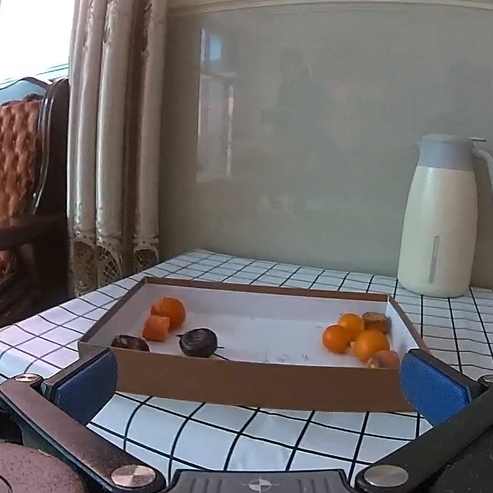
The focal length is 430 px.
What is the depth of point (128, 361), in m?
0.360
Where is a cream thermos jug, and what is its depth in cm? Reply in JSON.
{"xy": [441, 213], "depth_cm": 65.8}
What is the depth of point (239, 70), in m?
0.855
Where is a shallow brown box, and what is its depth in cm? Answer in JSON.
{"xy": [281, 330], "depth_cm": 53.2}
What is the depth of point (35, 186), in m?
0.900
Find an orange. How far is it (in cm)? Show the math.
Location: (371, 340)
Endpoints: (353, 352), (384, 335)
Apparent size = sqrt((384 - 353)^2 + (352 - 335)^2) = 35 px
Actual size ≈ 3.8 cm
Depth = focal length * actual size / apparent size = 430 * 3.8 / 35 = 46.7 cm
